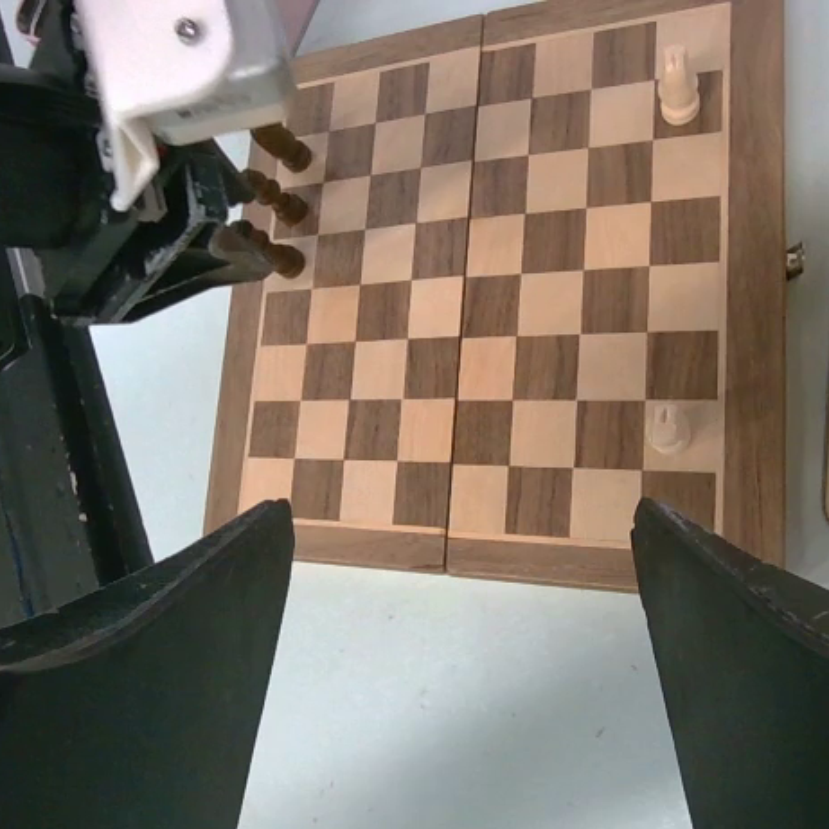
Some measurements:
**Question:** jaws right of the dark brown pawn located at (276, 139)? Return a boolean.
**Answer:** true

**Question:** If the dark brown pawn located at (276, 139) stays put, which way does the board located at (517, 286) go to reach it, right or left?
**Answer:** left

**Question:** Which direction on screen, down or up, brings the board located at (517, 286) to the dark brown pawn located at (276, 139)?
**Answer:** up

